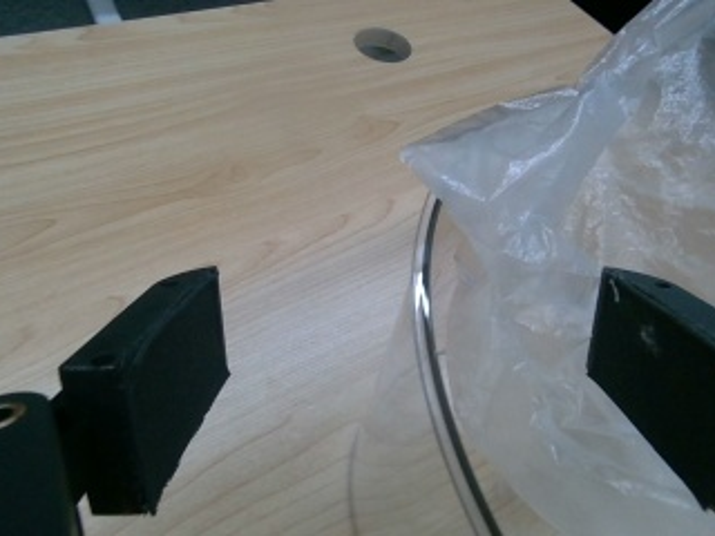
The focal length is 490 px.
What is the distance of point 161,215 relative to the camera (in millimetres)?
279

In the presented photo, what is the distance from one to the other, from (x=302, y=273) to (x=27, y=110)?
0.209 metres

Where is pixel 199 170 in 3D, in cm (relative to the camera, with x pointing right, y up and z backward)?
(-9.8, 6.0, -30.2)

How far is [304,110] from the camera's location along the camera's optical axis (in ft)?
1.148

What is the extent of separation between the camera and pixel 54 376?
0.726 ft

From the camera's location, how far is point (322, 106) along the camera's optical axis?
1.164 feet

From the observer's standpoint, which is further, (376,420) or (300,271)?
(300,271)

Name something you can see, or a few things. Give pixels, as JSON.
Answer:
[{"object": "bowl", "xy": [526, 391]}, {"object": "bag", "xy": [666, 135]}]

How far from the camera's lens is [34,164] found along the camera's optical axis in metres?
0.285

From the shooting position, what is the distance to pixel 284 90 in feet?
1.177

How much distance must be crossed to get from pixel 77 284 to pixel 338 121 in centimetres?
20.0

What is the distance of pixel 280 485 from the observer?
21.1 cm

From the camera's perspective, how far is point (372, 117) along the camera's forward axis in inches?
14.07

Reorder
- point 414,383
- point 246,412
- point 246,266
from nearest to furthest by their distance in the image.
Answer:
point 246,412 < point 414,383 < point 246,266

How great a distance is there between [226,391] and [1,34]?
155.4cm

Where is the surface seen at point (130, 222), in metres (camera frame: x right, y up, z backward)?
(-0.128, 0.026, -0.273)

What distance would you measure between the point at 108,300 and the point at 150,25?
24.5 cm

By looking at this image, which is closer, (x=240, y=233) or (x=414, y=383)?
(x=414, y=383)
